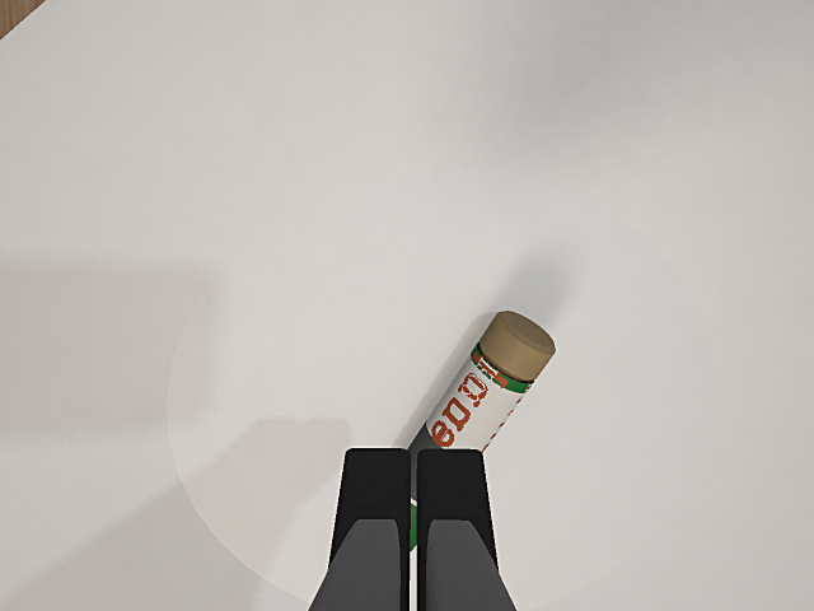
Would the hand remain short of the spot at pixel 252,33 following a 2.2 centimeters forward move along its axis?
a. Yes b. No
a. Yes
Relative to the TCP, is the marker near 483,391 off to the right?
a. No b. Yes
b. Yes
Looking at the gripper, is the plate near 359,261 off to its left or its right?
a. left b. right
a. left
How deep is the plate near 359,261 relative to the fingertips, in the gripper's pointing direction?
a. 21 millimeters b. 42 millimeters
b. 42 millimeters
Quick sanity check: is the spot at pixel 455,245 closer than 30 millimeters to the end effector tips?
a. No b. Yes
a. No
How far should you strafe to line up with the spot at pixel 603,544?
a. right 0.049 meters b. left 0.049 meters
a. right 0.049 meters
